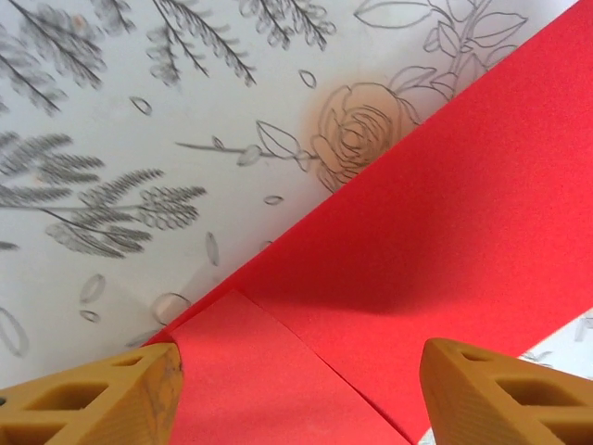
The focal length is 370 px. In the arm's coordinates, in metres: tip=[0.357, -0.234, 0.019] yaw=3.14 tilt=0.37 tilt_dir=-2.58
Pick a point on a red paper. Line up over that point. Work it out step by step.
Red paper: pixel (258, 388)
Going straight down, the gripper lands at: (290, 341)
Offset right in the picture ~ -0.010 m
Offset up in the picture ~ -0.013 m
Picture right, in the arm's axes = (cos(yaw), sin(yaw)) = (cos(3.14), sin(3.14)) = (-1.000, 0.002)
Picture up, in the arm's axes = (-sin(yaw), cos(yaw)) = (-0.002, -1.000)
Move = offset right * picture right + offset up * picture up = -0.010 * (-1.000, 0.002) + (-0.013) * (-0.002, -1.000) = (0.010, 0.013) m
Target = tip + move = (0.357, -0.234) + (0.010, 0.013) = (0.367, -0.221) m
Length of the move = sqrt(0.010**2 + 0.013**2) = 0.016 m
Lined up already (within 0.02 m)? 0.016 < 0.02, so yes
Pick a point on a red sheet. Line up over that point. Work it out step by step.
Red sheet: pixel (460, 238)
Going straight down, the gripper lands at: (290, 341)
Offset right in the picture ~ 0.050 m
Offset up in the picture ~ 0.025 m
Picture right, in the arm's axes = (cos(yaw), sin(yaw)) = (cos(3.14), sin(3.14)) = (-1.000, 0.002)
Picture up, in the arm's axes = (-sin(yaw), cos(yaw)) = (-0.002, -1.000)
Move = offset right * picture right + offset up * picture up = 0.050 * (-1.000, 0.002) + 0.025 * (-0.002, -1.000) = (-0.050, -0.025) m
Target = tip + move = (0.357, -0.234) + (-0.050, -0.025) = (0.307, -0.259) m
Length of the move = sqrt((-0.050)**2 + (-0.025)**2) = 0.056 m
Lined up already (within 0.02 m)? 0.056 >= 0.02, so no
